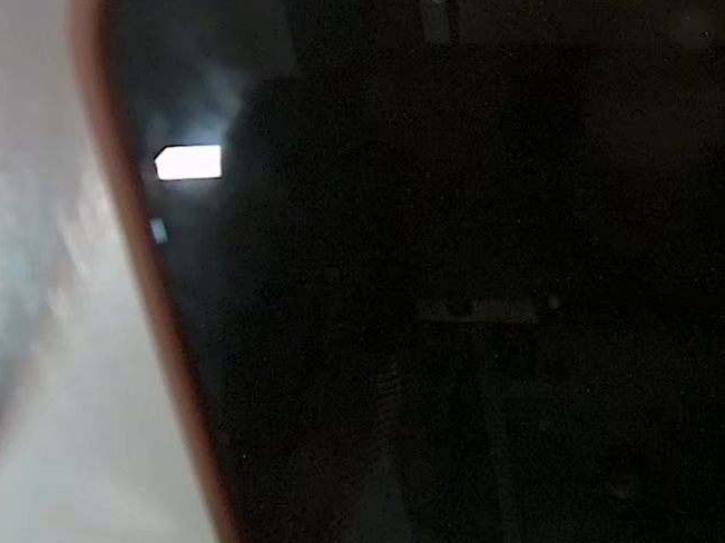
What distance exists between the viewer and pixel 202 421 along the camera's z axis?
8.1 centimetres

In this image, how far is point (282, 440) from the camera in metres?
0.080

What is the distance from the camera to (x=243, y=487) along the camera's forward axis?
0.277 ft

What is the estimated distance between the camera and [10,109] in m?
0.076

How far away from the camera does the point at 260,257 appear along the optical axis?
0.071 metres

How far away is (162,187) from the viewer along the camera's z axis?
7.0cm
